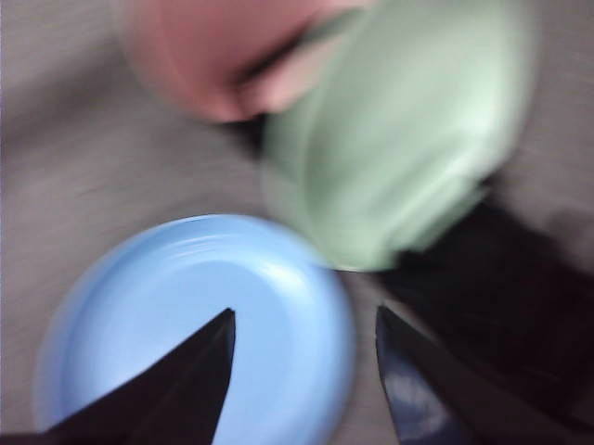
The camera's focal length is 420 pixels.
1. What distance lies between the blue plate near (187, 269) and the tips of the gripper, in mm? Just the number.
229
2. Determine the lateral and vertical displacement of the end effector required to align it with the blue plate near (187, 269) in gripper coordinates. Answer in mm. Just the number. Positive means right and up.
[-94, -84]
